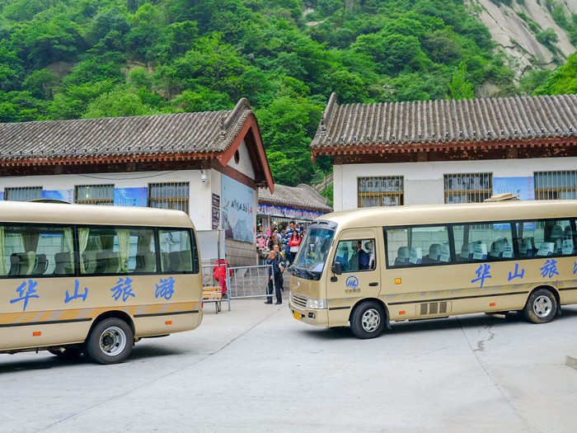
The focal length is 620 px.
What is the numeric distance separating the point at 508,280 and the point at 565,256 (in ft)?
4.98

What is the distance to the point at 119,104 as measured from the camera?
186 ft

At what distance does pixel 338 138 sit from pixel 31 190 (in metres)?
11.5

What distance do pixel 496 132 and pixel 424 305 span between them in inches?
388

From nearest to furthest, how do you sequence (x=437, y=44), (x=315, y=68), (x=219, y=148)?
1. (x=219, y=148)
2. (x=315, y=68)
3. (x=437, y=44)

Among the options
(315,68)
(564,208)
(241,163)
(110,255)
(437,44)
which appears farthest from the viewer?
(437,44)

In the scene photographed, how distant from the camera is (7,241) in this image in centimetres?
920

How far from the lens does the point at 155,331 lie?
10734mm

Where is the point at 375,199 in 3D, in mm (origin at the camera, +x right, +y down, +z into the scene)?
(2932, -584, 20969)

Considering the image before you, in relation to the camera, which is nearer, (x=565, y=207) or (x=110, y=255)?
(x=110, y=255)

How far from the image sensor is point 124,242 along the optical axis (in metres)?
10.5

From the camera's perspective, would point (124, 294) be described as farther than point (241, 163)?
No

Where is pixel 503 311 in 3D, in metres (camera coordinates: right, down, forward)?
(4.46, 1.97, 12.91)

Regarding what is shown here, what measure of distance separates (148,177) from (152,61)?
5449cm

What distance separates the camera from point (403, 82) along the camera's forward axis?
66.1m

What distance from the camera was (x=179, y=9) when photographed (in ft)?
247

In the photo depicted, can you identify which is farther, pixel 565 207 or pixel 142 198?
pixel 142 198

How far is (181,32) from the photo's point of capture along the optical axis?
69.6 meters

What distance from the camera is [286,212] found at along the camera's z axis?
134ft

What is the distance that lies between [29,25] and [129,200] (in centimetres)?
5924

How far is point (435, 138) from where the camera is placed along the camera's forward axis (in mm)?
19766

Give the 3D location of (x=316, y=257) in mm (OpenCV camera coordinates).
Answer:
(560, 812, 12250)

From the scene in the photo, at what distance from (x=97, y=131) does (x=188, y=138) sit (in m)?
4.49
